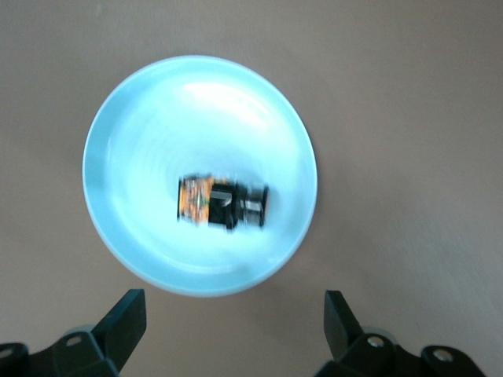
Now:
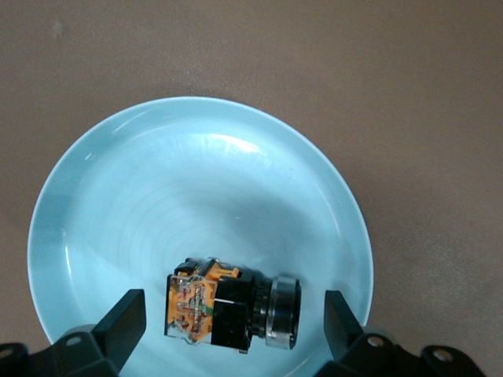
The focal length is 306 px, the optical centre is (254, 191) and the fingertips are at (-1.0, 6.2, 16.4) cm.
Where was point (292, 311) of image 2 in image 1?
[261, 202]
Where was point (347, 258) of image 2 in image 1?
[302, 172]
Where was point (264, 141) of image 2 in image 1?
[254, 94]
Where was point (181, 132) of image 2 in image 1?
[189, 85]
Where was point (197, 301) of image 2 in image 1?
[199, 196]
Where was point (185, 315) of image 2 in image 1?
[191, 205]
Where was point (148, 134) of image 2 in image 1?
[165, 86]
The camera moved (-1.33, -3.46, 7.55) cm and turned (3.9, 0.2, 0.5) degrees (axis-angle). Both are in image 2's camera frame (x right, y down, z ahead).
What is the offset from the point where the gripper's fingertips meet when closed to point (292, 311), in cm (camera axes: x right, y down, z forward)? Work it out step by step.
Same point in image 1: (261, 202)
Lens distortion: small
Without the rotation = (261, 202) rotated by (-3.9, -0.2, -0.5) degrees = (260, 223)
Shift in y = 223 - 311 = -88 px
Pixels from centre = 223 - 191 = 32 px
Depth = (focal length * move down - pixels from centre * move ahead) / shift = (306 * (-3.46) - 32 * 7.55) / (-88) = (-1058.76 - 241.6) / (-88) = -1300.36 / (-88) = 14.8 cm
Right of the camera = (x - centre x) * depth / focal length = (292 - 254) * 14.8 / 306 = 1.8 cm
Down from the camera = (y - centre y) * depth / focal length = (311 - 191) * 14.8 / 306 = 5.8 cm
From the fingertips = (right, down, depth) - fingertips = (1.8, 5.8, 14.8) - (-1.0, 6.2, 16.4) = (2.8, -0.4, -1.6) cm
Would closing now pinch that exact spot? maybe
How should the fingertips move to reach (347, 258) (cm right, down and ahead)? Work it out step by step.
Same point in image 1: (302, 172)
Lens distortion: small
Without the rotation = (302, 172) rotated by (-3.9, -0.2, -0.5) degrees = (301, 192)
Shift in y = 192 - 258 = -66 px
Pixels from centre = 192 - 191 = 1 px
Depth = (focal length * move down - pixels from centre * move ahead) / shift = (306 * (-3.46) - 1 * 7.55) / (-66) = (-1058.76 - 7.55) / (-66) = -1066.31 / (-66) = 16.2 cm
Right of the camera = (x - centre x) * depth / focal length = (347 - 254) * 16.2 / 306 = 4.9 cm
Down from the camera = (y - centre y) * depth / focal length = (258 - 191) * 16.2 / 306 = 3.5 cm
From the fingertips = (right, down, depth) - fingertips = (4.9, 3.5, 16.2) - (-1.0, 6.2, 16.4) = (5.9, -2.7, -0.2) cm
Would closing now pinch that exact spot? no
